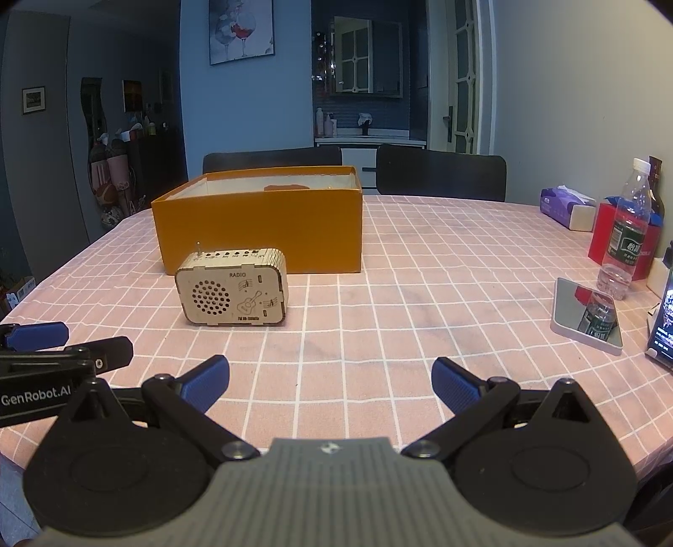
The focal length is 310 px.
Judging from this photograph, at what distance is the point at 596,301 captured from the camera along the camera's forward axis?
0.324 m

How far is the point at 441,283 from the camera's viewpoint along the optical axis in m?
0.392

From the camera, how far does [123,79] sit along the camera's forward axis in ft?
7.377

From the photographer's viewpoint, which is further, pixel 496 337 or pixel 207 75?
pixel 207 75

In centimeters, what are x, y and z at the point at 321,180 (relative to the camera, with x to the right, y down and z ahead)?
(-1.9, -18.9, 54.5)

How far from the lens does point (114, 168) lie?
2313mm

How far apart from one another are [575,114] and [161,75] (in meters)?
4.275

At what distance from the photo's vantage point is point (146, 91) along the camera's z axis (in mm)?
2701

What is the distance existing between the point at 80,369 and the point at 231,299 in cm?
20.1

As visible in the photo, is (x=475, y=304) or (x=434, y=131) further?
(x=434, y=131)

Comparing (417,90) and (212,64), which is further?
(417,90)

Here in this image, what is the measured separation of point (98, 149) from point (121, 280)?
2.884 m

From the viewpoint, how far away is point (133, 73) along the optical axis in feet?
7.791

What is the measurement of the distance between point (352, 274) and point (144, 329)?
0.267 metres

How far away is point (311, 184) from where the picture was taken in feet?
1.796

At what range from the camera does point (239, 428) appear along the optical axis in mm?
209

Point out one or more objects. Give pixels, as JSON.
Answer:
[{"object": "lit screen", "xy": [665, 328]}]

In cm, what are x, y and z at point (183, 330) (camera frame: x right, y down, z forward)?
(-16.1, 4.7, 31.1)
